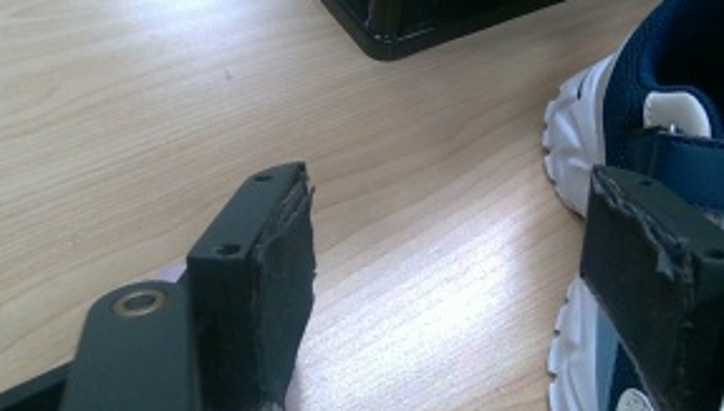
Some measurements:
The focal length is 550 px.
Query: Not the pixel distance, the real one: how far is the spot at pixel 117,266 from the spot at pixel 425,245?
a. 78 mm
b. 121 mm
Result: b
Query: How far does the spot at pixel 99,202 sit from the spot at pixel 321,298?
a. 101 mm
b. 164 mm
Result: a
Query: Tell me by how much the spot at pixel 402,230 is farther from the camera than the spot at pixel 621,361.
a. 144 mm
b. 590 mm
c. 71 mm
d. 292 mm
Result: c
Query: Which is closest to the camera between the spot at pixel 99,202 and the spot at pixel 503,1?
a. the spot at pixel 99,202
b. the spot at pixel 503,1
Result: a
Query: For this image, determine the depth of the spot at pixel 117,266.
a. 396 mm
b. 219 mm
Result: b
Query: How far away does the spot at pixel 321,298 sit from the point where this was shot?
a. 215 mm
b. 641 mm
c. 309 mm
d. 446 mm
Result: a
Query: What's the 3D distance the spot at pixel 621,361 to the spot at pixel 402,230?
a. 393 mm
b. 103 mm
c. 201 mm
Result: b
